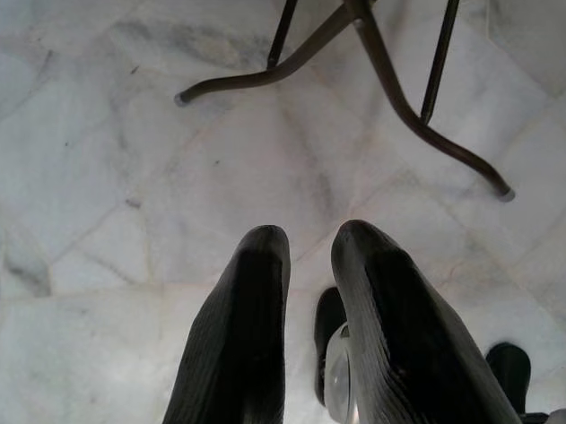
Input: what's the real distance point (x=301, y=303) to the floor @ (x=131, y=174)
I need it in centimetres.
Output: It comes to 40.2 cm.
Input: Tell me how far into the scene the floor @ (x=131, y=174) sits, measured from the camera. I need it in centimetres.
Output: The depth is 70.1 cm.
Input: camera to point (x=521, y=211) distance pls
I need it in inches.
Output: Somewhere near 25.5 in.
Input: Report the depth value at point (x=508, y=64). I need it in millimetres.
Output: Approximately 695 mm.
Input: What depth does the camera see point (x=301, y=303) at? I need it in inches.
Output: Point (x=301, y=303) sits about 25.4 in away.
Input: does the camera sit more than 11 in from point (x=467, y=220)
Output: Yes.
